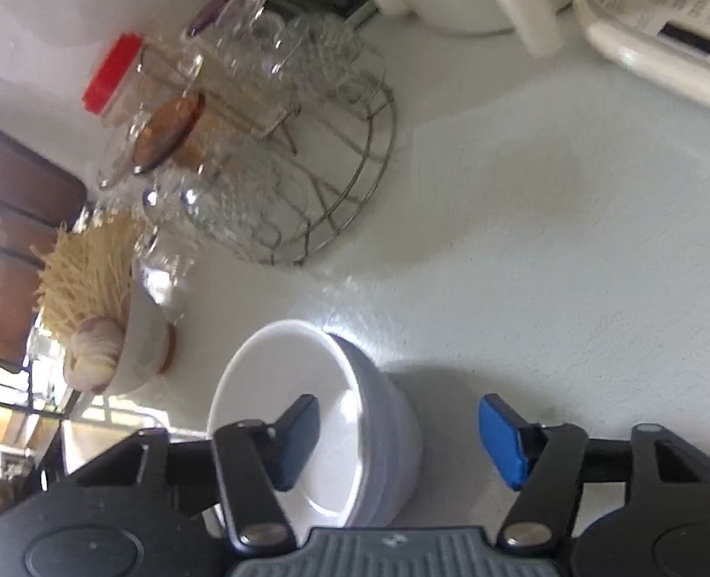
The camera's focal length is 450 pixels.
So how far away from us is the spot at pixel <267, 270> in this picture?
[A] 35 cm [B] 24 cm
A

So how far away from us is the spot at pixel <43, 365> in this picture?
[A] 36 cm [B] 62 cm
B

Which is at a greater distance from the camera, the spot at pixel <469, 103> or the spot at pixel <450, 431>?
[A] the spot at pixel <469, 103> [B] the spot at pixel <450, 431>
A

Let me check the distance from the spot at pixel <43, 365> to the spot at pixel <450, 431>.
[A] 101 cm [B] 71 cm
B

